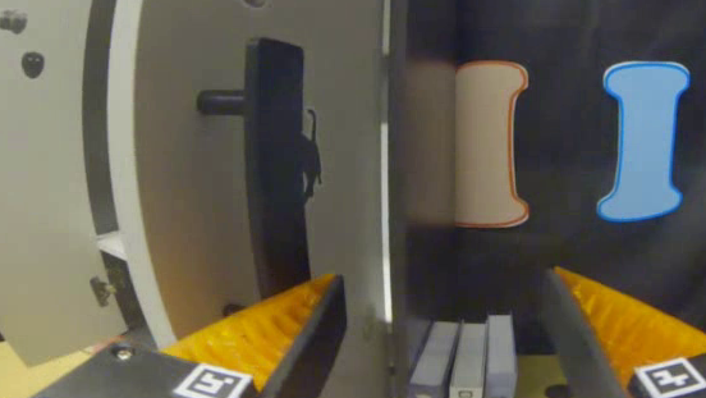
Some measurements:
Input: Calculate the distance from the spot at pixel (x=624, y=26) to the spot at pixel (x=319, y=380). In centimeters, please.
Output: It's about 70.3 cm.
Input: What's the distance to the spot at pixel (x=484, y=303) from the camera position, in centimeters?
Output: Looks like 77.2 cm.
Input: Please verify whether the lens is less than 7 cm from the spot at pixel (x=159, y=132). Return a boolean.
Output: False
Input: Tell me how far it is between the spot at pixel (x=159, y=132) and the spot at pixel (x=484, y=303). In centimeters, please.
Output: Close to 76.3 cm.
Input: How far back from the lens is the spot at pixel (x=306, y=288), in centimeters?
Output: Close to 15.2 cm.
